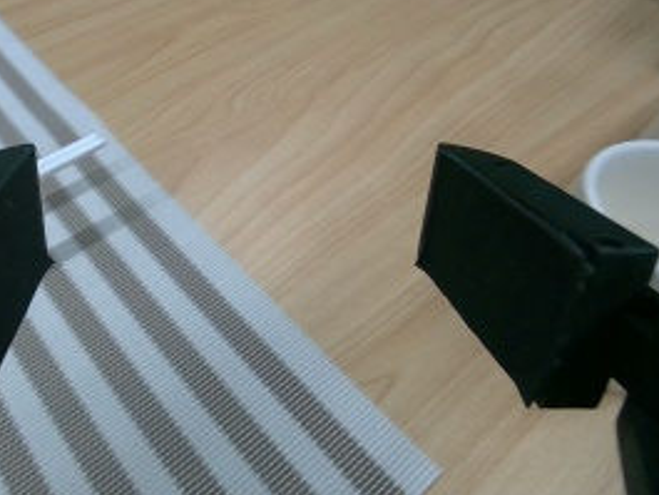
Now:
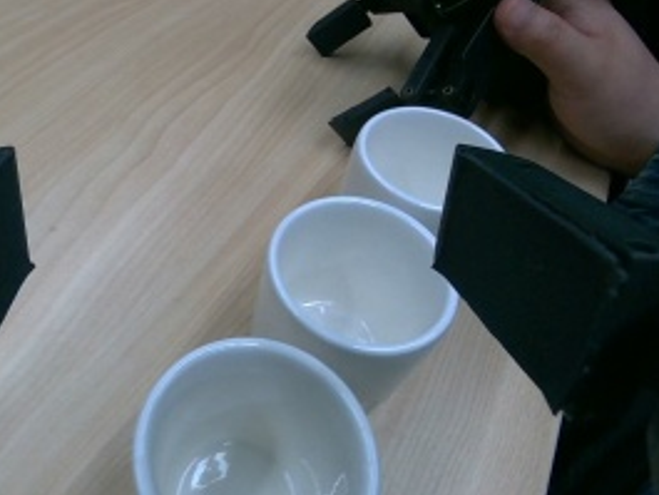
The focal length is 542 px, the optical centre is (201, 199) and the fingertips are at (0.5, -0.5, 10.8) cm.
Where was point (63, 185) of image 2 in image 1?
[400, 60]
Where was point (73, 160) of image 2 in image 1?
[407, 43]
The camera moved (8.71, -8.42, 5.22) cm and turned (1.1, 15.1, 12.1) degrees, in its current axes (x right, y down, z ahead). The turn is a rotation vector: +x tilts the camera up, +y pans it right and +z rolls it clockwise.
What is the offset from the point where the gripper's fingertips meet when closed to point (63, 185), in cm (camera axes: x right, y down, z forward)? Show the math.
Match in image 1: (400, 60)
Lens distortion: small
Corrected for the turn = (400, 60) rotated by (-1.1, -15.1, -12.1) degrees = (219, 56)
Parallax in x = 219 - 63 = 156 px
Pixels from centre = 219 - 201 = 18 px
Depth = (focal length * move right - pixels from centre * move ahead) / parallax = (542 * 8.71 - 18 * 5.22) / 156 = (4720.82 - 93.96) / 156 = 4626.86 / 156 = 29.7 cm
Right of the camera = (x - centre x) * depth / focal length = (63 - 201) * 29.7 / 542 = -7.6 cm
Down from the camera = (y - centre y) * depth / focal length = (185 - 199) * 29.7 / 542 = -0.8 cm
Offset = (right, down, depth) - fingertips = (-7.6, -0.8, 29.7) - (0.5, -0.5, 10.8) = (-8.1, -0.3, 18.9) cm
Between the fingers? no
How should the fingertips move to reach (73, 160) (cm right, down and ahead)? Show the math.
Match in image 1: (407, 43)
Lens distortion: small
Corrected for the turn = (407, 43) rotated by (-1.1, -15.1, -12.1) degrees = (222, 39)
Parallax in x = 222 - 73 = 149 px
Pixels from centre = 222 - 201 = 21 px
Depth = (focal length * move right - pixels from centre * move ahead) / parallax = (542 * 8.71 - 21 * 5.22) / 149 = (4720.82 - 109.62) / 149 = 4611.2 / 149 = 30.9 cm
Right of the camera = (x - centre x) * depth / focal length = (73 - 201) * 30.9 / 542 = -7.3 cm
Down from the camera = (y - centre y) * depth / focal length = (160 - 199) * 30.9 / 542 = -2.2 cm
Offset = (right, down, depth) - fingertips = (-7.3, -2.2, 30.9) - (0.5, -0.5, 10.8) = (-7.8, -1.7, 20.1) cm
Between the fingers? no
